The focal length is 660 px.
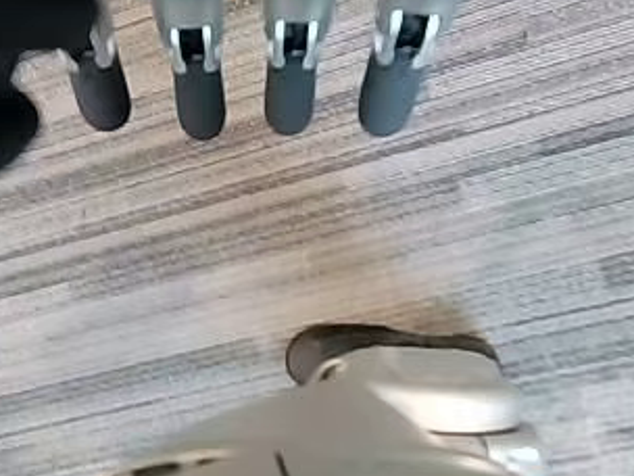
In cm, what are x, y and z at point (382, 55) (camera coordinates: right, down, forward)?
(1.8, -5.2, 19.1)

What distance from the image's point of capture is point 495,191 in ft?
2.088

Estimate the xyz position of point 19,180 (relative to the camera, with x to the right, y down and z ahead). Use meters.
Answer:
(-0.306, -0.059, 0.644)

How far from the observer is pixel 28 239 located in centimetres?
65.2

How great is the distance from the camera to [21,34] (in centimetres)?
6.7

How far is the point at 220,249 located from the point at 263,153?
104 millimetres

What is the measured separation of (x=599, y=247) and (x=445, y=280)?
0.136m

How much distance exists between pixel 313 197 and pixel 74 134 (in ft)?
0.817

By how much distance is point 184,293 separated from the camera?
2.143 ft

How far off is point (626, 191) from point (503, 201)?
10.3cm

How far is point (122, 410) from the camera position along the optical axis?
26.68 inches

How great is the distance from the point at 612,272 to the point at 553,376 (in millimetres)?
109

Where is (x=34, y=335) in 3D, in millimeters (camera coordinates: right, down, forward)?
(-299, 103, 664)

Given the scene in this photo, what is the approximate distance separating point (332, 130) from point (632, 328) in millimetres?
325

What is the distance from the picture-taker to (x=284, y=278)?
25.55 inches

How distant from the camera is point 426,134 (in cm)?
63.1

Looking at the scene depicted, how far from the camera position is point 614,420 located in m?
0.660

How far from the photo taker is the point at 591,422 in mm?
661
